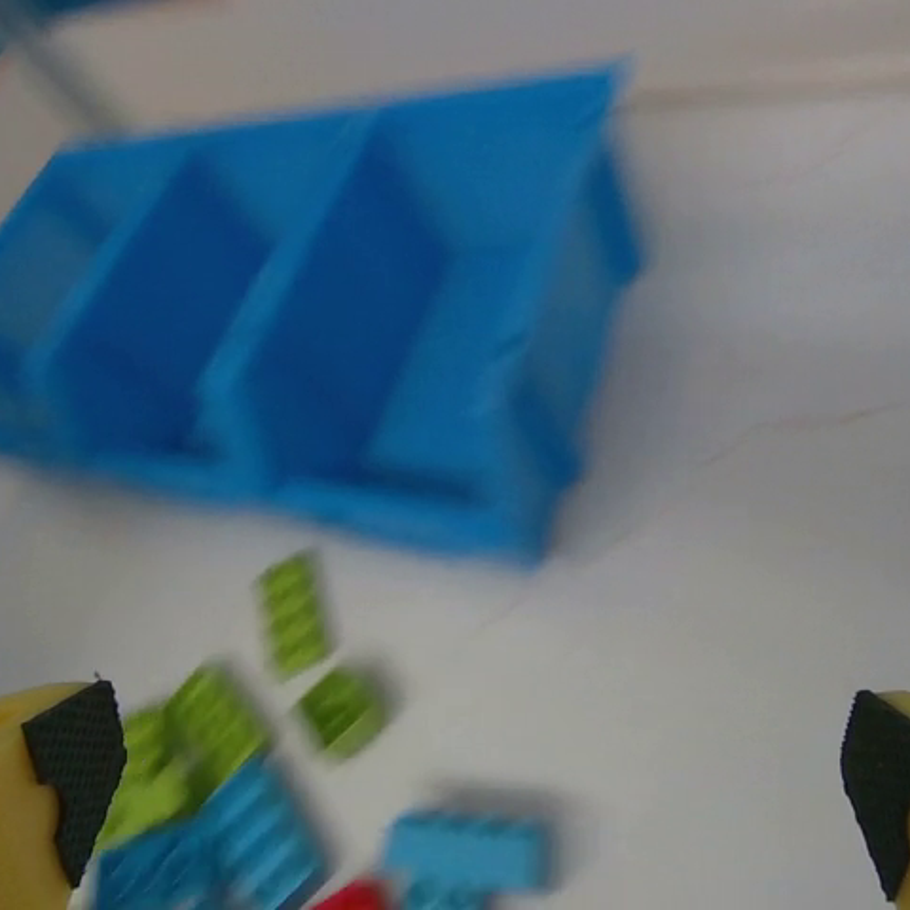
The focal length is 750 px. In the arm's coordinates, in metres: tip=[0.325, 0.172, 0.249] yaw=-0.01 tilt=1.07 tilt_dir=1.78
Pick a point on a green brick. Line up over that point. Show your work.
Green brick: pixel (344, 711)
Where the gripper would land: (703, 856)
Offset right in the image ≈ -0.153 m
Offset up in the image ≈ 0.061 m
Image right, in the arm's axes = (cos(yaw), sin(yaw)) = (cos(-0.01), sin(-0.01)) = (1.000, -0.010)
Image up, in the arm's axes = (-sin(yaw), cos(yaw)) = (0.010, 1.000)
Move = offset right · image right + offset up · image up = -0.153 · (1.000, -0.010) + 0.061 · (0.010, 1.000) = (-0.152, 0.063) m
Target = tip + move = (0.325, 0.172) + (-0.152, 0.063) = (0.173, 0.235) m
Length of the move = √((-0.152)² + 0.063²) = 0.165 m
Lined up already (within 0.02 m)? 0.165 ≥ 0.02, so no
